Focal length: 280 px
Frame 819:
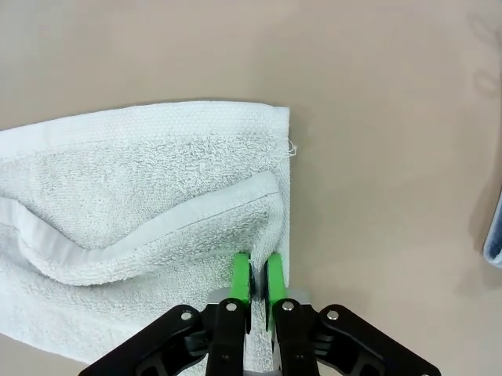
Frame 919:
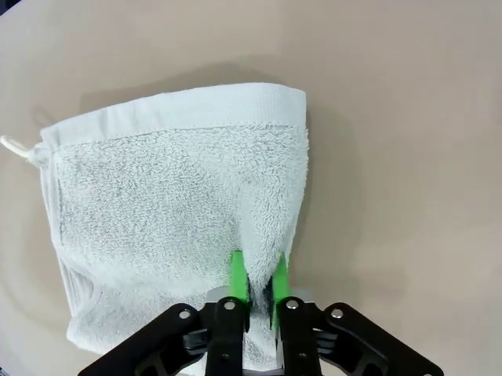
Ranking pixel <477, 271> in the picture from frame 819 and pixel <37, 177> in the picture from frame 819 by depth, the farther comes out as pixel <477, 271> in the picture from frame 819.
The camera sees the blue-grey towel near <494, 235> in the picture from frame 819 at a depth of 155 mm.
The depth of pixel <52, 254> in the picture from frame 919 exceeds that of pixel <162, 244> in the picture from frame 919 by 56 mm.
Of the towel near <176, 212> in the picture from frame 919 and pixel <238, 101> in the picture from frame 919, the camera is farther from the towel near <176, 212> in the picture from frame 919.
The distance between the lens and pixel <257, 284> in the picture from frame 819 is 141 mm.
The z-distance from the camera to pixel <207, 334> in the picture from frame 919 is 89 mm.
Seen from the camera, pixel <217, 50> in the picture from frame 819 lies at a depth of 131 mm.
